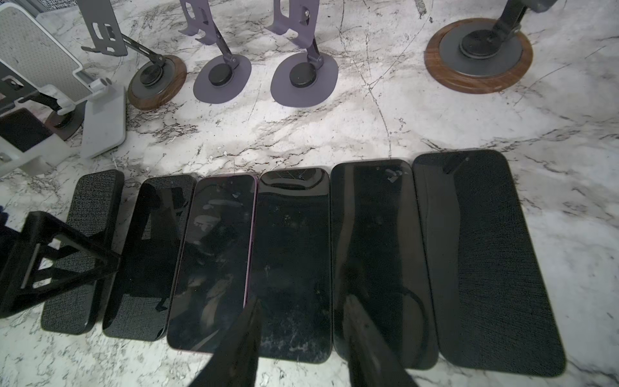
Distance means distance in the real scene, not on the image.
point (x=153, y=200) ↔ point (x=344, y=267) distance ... 21.1 cm
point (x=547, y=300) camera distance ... 14.0 cm
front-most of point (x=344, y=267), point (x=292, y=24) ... point (x=344, y=267)
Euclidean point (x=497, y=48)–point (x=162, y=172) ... 37.7 cm
